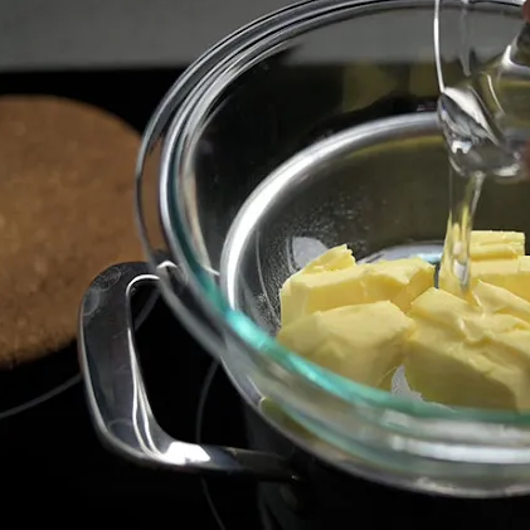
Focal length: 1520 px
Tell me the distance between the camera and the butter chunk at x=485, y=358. roughly 508 mm
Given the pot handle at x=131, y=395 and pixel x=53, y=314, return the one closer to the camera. the pot handle at x=131, y=395
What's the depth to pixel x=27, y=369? roughly 634 mm
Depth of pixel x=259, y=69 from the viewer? roughly 583 mm
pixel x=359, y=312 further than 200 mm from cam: yes
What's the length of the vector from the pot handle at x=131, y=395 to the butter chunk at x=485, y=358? roughly 120 mm
